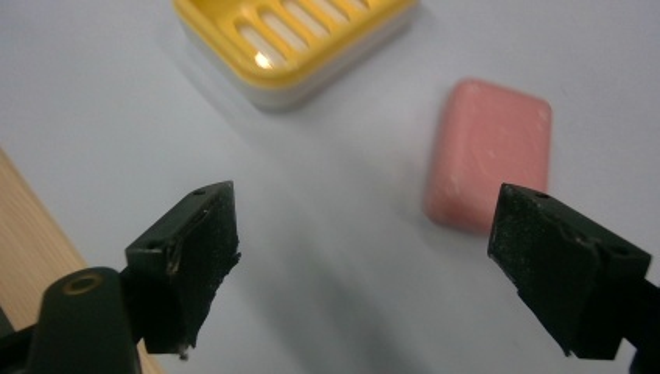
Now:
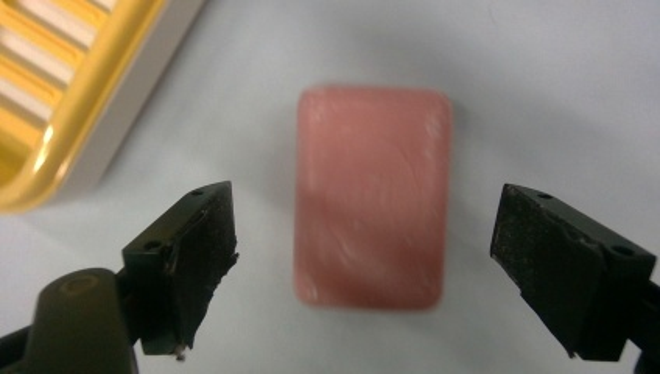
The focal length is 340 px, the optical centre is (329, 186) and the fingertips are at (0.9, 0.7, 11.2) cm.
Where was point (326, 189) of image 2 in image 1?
[471, 130]
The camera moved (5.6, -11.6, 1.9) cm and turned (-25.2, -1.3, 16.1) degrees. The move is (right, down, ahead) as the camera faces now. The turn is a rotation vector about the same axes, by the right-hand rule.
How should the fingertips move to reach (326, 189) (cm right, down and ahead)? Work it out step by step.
In image 1: (471, 130)
Lens distortion: small
Corrected for the turn = (471, 130) rotated by (25.2, 1.3, -16.1) degrees = (464, -101)
Disparity in y = -101 - 189 = -290 px
Pixels from centre = -101 - 186 = -287 px
Depth = (focal length × move down - pixels from centre × move ahead) / disparity = (340 × (-11.6) - (-287) × 1.9) / (-290) = (-3944 - (-545.3)) / (-290) = -3398.7 / (-290) = 11.7 cm
Right of the camera = (x - centre x) × depth / focal length = (326 - 329) × 11.7 / 340 = -0.1 cm
Down from the camera = (y - centre y) × depth / focal length = (189 - 186) × 11.7 / 340 = 0.1 cm
From the fingertips = (right, down, depth) - fingertips = (-0.1, 0.1, 11.7) - (0.9, 0.7, 11.2) = (-1.0, -0.6, 0.5) cm
If I closed now, would that point be between the fingertips? maybe
